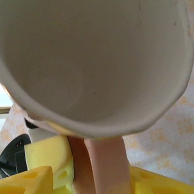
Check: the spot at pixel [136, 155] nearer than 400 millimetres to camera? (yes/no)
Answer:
no
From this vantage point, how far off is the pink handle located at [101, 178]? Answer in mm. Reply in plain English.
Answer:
The picture puts the pink handle located at [101, 178] at a depth of 72 millimetres.
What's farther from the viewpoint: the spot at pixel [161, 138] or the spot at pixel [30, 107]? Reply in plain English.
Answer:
Comparing how far the spot at pixel [161, 138] and the spot at pixel [30, 107] are from the camera, the farther is the spot at pixel [161, 138].
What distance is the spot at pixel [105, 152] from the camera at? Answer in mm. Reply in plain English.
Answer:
Looking through the camera, the spot at pixel [105, 152] is about 74 millimetres away.
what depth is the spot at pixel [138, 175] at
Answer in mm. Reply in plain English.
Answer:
The distance from the camera to the spot at pixel [138, 175] is 78 millimetres.
